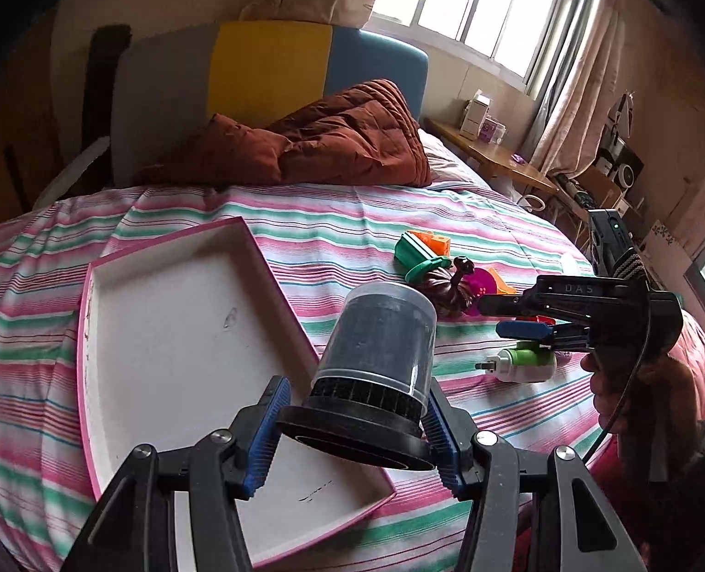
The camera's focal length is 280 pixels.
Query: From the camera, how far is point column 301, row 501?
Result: Looks like 14.5 centimeters.
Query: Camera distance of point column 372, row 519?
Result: 14.5 centimeters from the camera.
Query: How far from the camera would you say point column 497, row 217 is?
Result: It's about 55.0 centimeters away.
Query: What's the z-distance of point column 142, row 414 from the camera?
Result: The camera is 15.5 centimeters from point column 142, row 414.
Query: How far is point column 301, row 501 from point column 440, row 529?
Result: I'd say 10.7 centimeters.
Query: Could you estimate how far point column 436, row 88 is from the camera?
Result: Its depth is about 109.1 centimeters.
